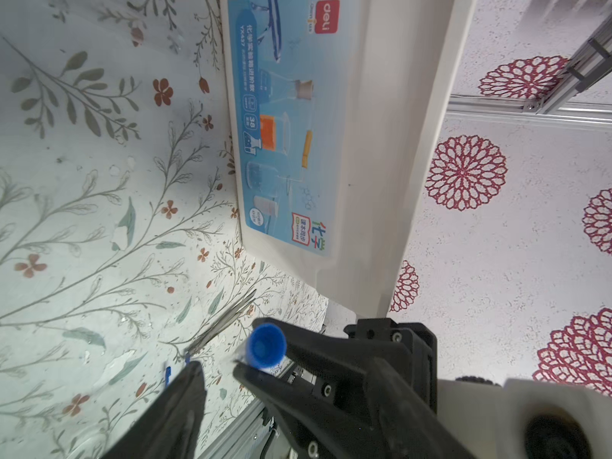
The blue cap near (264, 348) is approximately 17 millimeters in width.
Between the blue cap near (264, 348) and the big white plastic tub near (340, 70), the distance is 157 millimeters.
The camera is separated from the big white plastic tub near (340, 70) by 163 millimeters.
